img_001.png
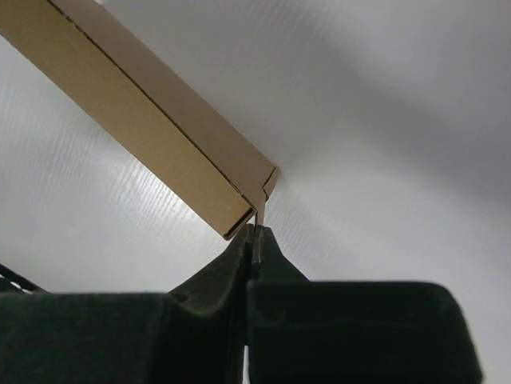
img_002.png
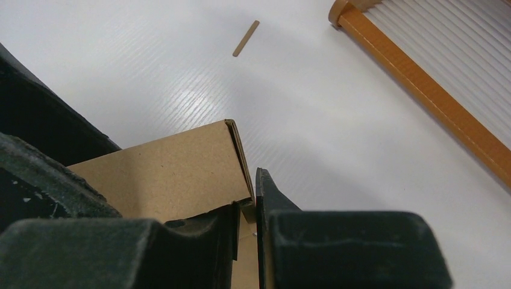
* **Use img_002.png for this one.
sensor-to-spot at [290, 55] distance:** 25.6cm
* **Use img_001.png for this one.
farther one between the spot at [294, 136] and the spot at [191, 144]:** The spot at [294, 136]
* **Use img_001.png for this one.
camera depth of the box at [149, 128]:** 16.2cm
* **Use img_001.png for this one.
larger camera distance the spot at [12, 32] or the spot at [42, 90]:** The spot at [42, 90]
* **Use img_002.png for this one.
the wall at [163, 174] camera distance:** 8.0cm
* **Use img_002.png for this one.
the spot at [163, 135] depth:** 22.2cm
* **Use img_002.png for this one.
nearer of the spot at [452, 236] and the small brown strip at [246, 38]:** The spot at [452, 236]
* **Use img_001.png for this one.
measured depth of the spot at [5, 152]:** 33.1cm
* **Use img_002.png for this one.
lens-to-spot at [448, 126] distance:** 21.9cm
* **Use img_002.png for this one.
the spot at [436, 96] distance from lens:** 22.2cm
